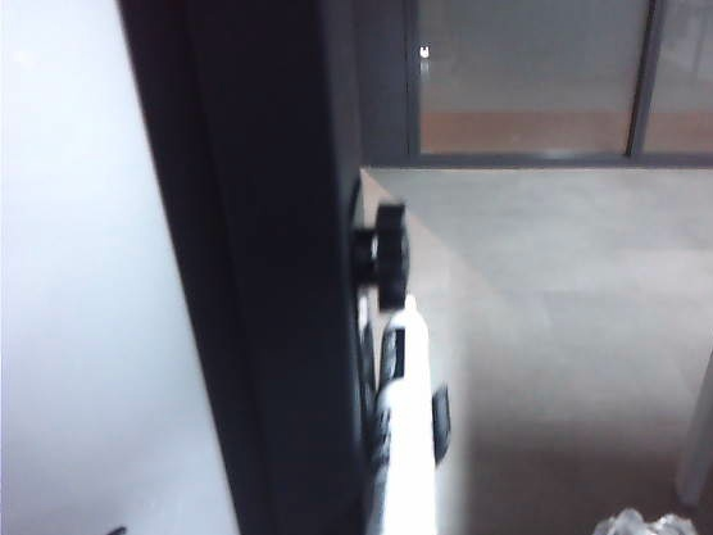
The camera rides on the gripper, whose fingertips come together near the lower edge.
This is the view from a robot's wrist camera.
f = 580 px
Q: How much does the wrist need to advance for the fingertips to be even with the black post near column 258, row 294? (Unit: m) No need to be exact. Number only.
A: 0.03
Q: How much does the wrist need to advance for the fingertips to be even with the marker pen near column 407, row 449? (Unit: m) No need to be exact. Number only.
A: 0.03
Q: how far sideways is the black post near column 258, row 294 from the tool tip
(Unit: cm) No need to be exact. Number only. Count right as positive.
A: -2
